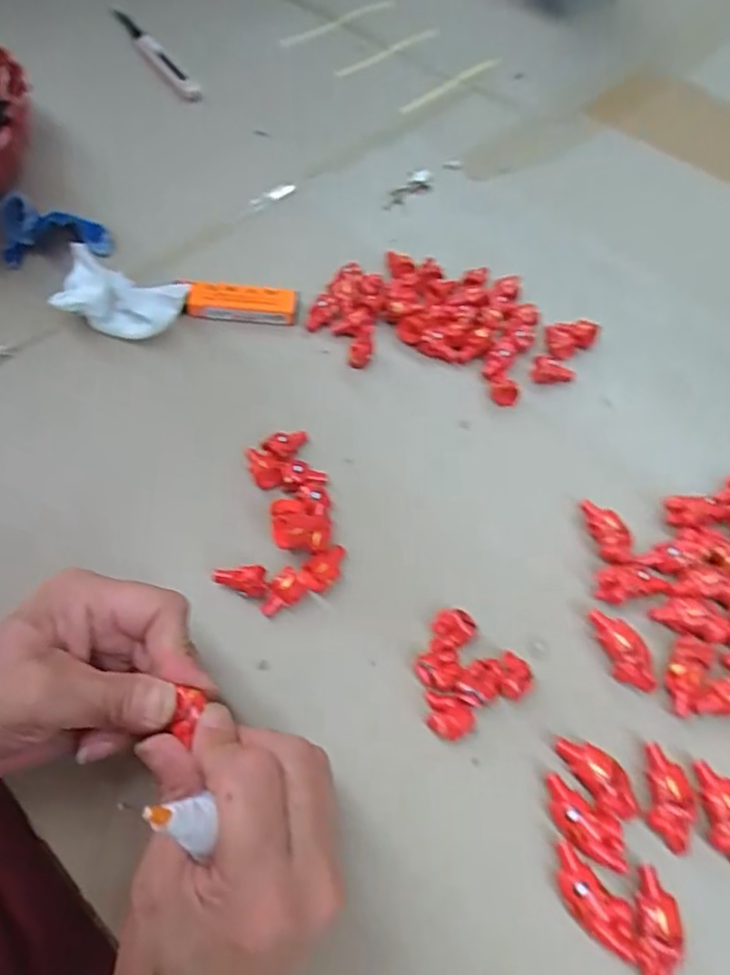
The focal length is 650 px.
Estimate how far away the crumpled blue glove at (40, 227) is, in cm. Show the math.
Edges: (2, 252), (113, 241)
Actual size ≈ 7.5 cm
Apparent size = √((113 - 2)² + (252 - 241)²) = 112 px
Distance from the camera = focal length × actual size / apparent size = 650 × 7.5 / 112 = 43.5 cm
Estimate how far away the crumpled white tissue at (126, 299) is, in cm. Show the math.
Edges: (64, 278), (175, 321)
Actual size ≈ 7.3 cm
Apparent size = √((175 - 64)² + (321 - 278)²) = 119 px
Distance from the camera = focal length × actual size / apparent size = 650 × 7.3 / 119 = 39.9 cm
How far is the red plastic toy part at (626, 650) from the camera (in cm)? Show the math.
Edges: (590, 611), (652, 691)
Actual size ≈ 4.8 cm
Apparent size = √((652 - 590)² + (691 - 611)²) = 101 px
Distance from the camera = focal length × actual size / apparent size = 650 × 4.8 / 101 = 30.9 cm
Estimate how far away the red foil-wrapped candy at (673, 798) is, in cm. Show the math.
Edges: (645, 742), (683, 853)
Actual size ≈ 5.0 cm
Apparent size = √((683 - 645)² + (853 - 742)²) = 117 px
Distance from the camera = focal length × actual size / apparent size = 650 × 5.0 / 117 = 27.8 cm
